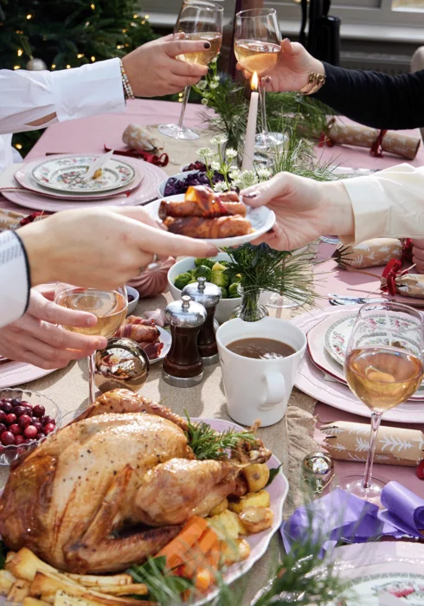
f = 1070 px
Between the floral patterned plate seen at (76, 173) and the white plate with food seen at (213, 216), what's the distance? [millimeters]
803 mm.
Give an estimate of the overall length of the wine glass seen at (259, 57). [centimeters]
22.0 cm.
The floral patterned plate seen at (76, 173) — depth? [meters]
1.892 m.
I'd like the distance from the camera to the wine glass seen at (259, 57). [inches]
66.1 in.
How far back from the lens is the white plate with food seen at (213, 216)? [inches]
44.8 in.
